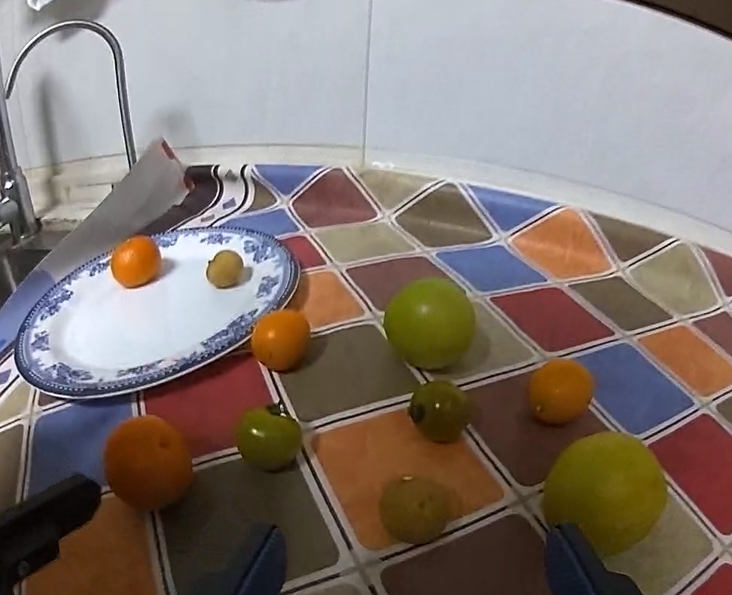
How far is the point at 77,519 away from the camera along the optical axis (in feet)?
0.354

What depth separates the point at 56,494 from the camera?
0.103 meters

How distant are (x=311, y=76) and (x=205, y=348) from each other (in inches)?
12.19

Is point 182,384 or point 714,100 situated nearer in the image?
point 182,384

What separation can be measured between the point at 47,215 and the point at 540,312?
673mm

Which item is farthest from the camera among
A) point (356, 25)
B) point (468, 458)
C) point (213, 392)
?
point (356, 25)

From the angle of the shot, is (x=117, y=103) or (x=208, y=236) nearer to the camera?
(x=208, y=236)

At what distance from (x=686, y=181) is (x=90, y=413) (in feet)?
1.644

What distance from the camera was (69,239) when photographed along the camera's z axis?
1.246ft

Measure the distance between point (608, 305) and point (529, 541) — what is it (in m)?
0.224

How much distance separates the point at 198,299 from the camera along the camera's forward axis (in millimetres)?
322

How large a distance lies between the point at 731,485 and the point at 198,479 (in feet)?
0.906

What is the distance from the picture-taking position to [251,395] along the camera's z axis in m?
0.240

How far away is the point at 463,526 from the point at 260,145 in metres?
0.443

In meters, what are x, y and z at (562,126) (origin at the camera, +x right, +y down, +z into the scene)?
(0.170, -0.164, 0.377)

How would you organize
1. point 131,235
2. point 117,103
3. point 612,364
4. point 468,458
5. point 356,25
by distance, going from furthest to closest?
point 117,103, point 131,235, point 356,25, point 612,364, point 468,458

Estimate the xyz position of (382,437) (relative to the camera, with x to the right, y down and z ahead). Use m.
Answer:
(0.008, 0.066, 0.213)

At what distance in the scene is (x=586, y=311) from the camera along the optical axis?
1.034 feet

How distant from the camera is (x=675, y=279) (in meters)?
0.350

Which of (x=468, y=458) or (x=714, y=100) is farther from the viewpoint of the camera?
(x=714, y=100)

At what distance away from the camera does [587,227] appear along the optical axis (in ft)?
1.233

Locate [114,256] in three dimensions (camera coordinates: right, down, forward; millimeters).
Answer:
(-199, -42, 333)

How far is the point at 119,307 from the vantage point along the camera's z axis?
31.9 cm
